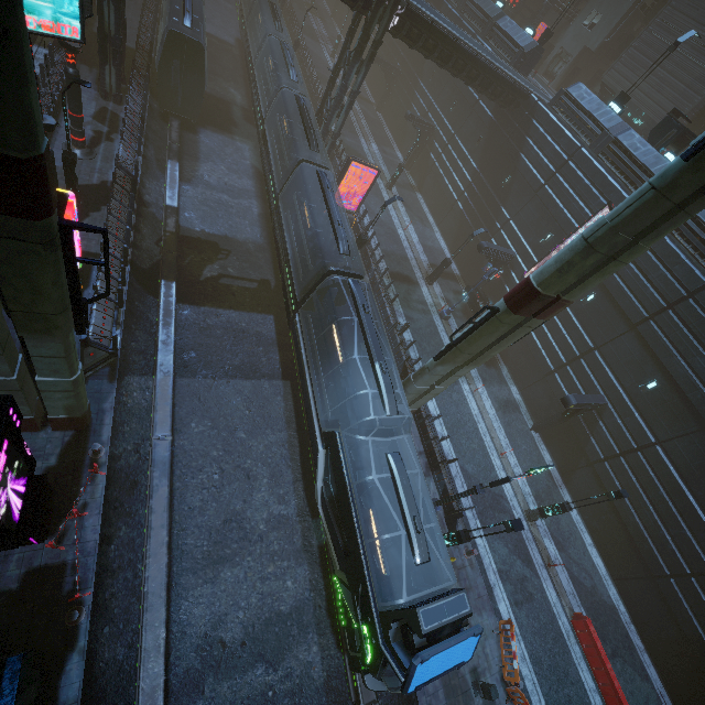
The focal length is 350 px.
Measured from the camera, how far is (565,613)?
57.6 feet

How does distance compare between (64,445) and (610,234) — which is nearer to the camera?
(610,234)

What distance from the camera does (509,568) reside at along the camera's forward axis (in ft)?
57.0

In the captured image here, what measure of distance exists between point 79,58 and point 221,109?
9625mm

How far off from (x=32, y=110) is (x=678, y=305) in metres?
25.3

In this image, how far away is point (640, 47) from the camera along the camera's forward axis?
30.3 metres

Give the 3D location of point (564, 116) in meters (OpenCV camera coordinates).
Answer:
(14.91, -16.61, 24.78)

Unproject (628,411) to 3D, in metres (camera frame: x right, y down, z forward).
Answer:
(15.64, 3.34, 19.98)

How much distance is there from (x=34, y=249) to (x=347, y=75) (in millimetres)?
24512

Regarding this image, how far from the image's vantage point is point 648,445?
19438 mm

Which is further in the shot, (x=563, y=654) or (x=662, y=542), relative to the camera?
(x=662, y=542)

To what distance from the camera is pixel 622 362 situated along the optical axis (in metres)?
20.5

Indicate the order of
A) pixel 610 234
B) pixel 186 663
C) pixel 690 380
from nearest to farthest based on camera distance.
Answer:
pixel 610 234, pixel 186 663, pixel 690 380

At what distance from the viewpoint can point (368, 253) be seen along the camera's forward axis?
25.0 meters

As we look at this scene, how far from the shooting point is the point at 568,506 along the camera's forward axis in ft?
59.3

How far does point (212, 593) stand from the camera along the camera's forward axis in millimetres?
12312

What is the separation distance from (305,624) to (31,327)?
42.9 ft

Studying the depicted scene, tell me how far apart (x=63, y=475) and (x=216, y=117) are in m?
28.7

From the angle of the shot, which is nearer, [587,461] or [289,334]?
[289,334]

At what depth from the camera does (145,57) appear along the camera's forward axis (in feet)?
83.9

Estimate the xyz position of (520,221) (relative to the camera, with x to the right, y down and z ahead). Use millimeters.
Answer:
(12808, -9952, 26875)

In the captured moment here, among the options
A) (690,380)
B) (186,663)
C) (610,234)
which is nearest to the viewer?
(610,234)

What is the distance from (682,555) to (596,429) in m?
6.91
